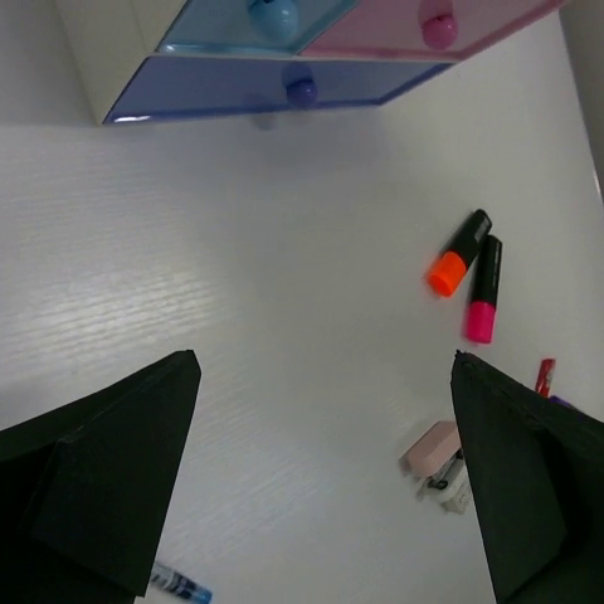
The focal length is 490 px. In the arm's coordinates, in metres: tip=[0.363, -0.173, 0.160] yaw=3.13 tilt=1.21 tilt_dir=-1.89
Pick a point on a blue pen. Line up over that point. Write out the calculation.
Blue pen: pixel (165, 578)
Going straight down, the gripper lands at: (151, 388)
Offset right in the image ≈ 0.014 m
Offset up in the image ≈ -0.096 m
Image right, in the arm's axes = (cos(yaw), sin(yaw)) = (cos(3.13), sin(3.13)) = (-1.000, 0.012)
Image up, in the arm's axes = (-sin(yaw), cos(yaw)) = (-0.012, -1.000)
Move = offset right · image right + offset up · image up = 0.014 · (-1.000, 0.012) + (-0.096) · (-0.012, -1.000) = (-0.013, 0.096) m
Target = tip + move = (0.363, -0.173) + (-0.013, 0.096) = (0.350, -0.077) m
Length of the move = √((-0.013)² + 0.096²) = 0.097 m
Already lined up (within 0.02 m)? 0.097 ≥ 0.02, so no
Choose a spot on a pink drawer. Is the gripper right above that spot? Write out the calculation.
Pink drawer: pixel (436, 30)
Going straight down, the gripper lands at: (151, 388)
Offset right in the image ≈ 0.089 m
Offset up in the image ≈ 0.182 m
Image right, in the arm's axes = (cos(yaw), sin(yaw)) = (cos(3.13), sin(3.13)) = (-1.000, 0.012)
Image up, in the arm's axes = (-sin(yaw), cos(yaw)) = (-0.012, -1.000)
Move = offset right · image right + offset up · image up = 0.089 · (-1.000, 0.012) + 0.182 · (-0.012, -1.000) = (-0.091, -0.181) m
Target = tip + move = (0.363, -0.173) + (-0.091, -0.181) = (0.272, -0.354) m
Length of the move = √((-0.091)² + (-0.181)²) = 0.203 m
Lined up (within 0.02 m)? 0.203 ≥ 0.02, so no
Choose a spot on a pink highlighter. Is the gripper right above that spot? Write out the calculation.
Pink highlighter: pixel (481, 315)
Going straight down, the gripper lands at: (151, 388)
Offset right in the image ≈ 0.281 m
Offset up in the image ≈ 0.072 m
Image right, in the arm's axes = (cos(yaw), sin(yaw)) = (cos(3.13), sin(3.13)) = (-1.000, 0.012)
Image up, in the arm's axes = (-sin(yaw), cos(yaw)) = (-0.012, -1.000)
Move = offset right · image right + offset up · image up = 0.281 · (-1.000, 0.012) + 0.072 · (-0.012, -1.000) = (-0.282, -0.069) m
Target = tip + move = (0.363, -0.173) + (-0.282, -0.069) = (0.081, -0.242) m
Length of the move = √((-0.282)² + (-0.069)²) = 0.290 m
Lined up (within 0.02 m)? 0.290 ≥ 0.02, so no
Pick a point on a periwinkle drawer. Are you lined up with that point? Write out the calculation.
Periwinkle drawer: pixel (174, 87)
Going straight down, the gripper lands at: (151, 388)
Offset right in the image ≈ -0.020 m, after correcting for the viewing angle (in raw pixels, the point is right of the landing spot)
Offset up in the image ≈ 0.143 m
Image right, in the arm's axes = (cos(yaw), sin(yaw)) = (cos(3.13), sin(3.13)) = (-1.000, 0.012)
Image up, in the arm's axes = (-sin(yaw), cos(yaw)) = (-0.012, -1.000)
Move = offset right · image right + offset up · image up = -0.020 · (-1.000, 0.012) + 0.143 · (-0.012, -1.000) = (0.018, -0.143) m
Target = tip + move = (0.363, -0.173) + (0.018, -0.143) = (0.381, -0.316) m
Length of the move = √(0.018² + (-0.143)²) = 0.144 m
Lined up (within 0.02 m)? 0.144 ≥ 0.02, so no
